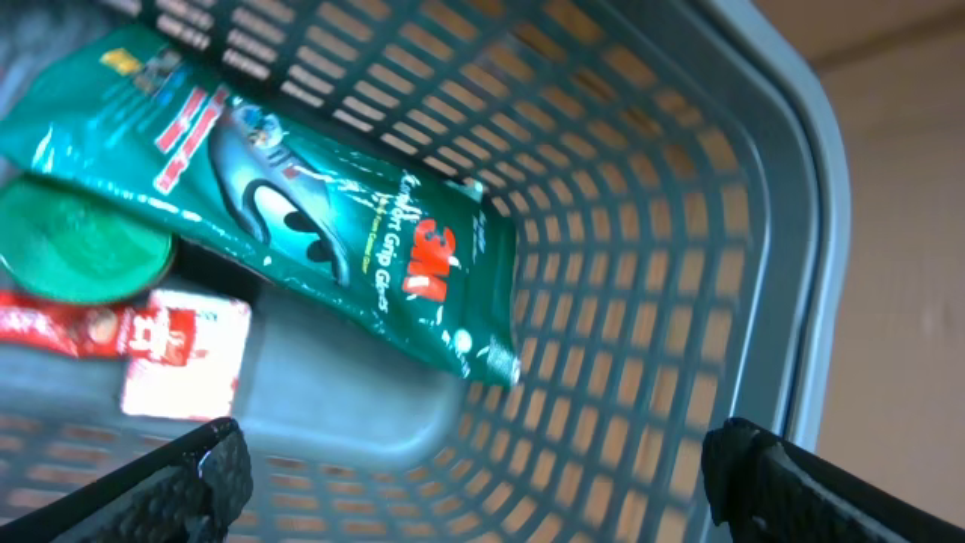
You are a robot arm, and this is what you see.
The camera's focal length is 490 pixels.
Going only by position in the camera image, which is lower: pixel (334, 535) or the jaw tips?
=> Pixel (334, 535) is lower in the camera image.
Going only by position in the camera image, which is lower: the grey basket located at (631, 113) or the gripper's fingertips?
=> In the camera image, the gripper's fingertips appear lower than the grey basket located at (631, 113).
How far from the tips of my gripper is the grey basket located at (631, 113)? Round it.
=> Estimated at 21 centimeters.
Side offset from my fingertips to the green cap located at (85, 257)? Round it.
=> Looks like 18 centimeters left.
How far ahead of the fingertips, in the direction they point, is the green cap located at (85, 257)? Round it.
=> 13 centimeters forward.
